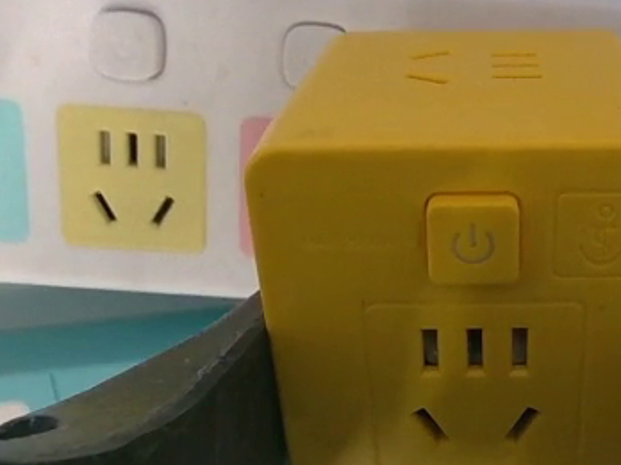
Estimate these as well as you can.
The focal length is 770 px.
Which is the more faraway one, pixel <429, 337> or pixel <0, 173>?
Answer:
Pixel <0, 173>.
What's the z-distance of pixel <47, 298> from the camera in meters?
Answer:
0.232m.
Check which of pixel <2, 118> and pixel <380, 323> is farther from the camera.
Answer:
Pixel <2, 118>.
